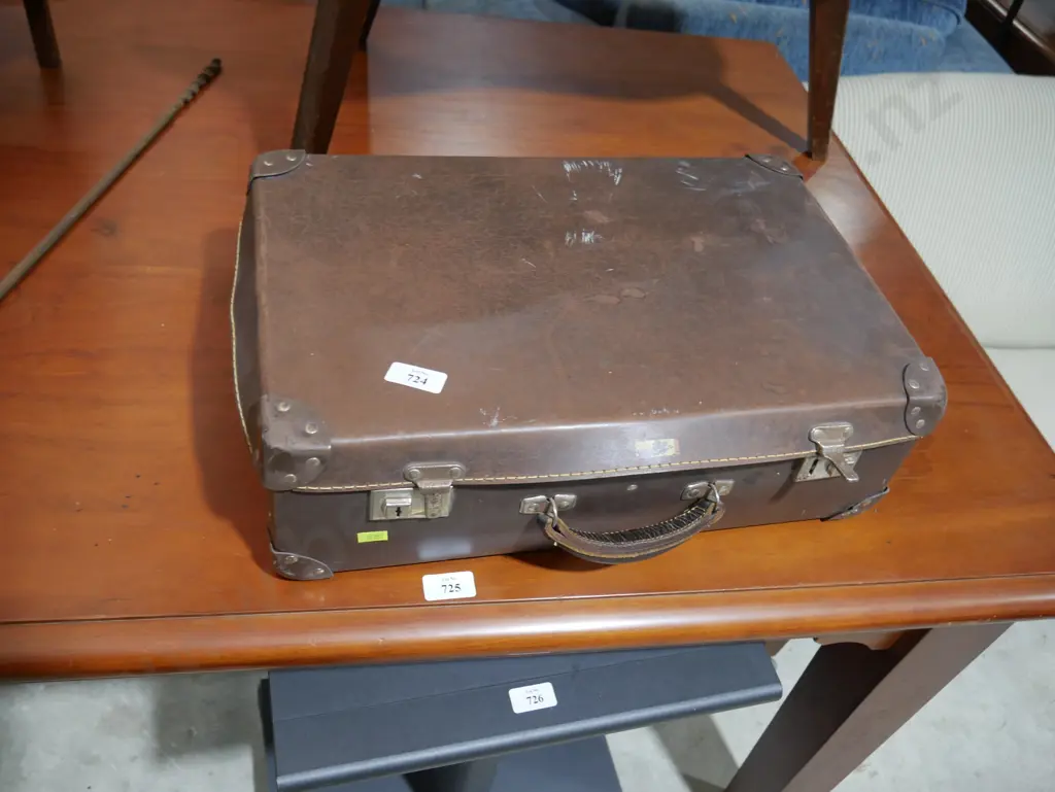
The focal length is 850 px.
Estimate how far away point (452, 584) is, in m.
0.64
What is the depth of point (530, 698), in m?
0.72
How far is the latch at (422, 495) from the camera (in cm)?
57.6
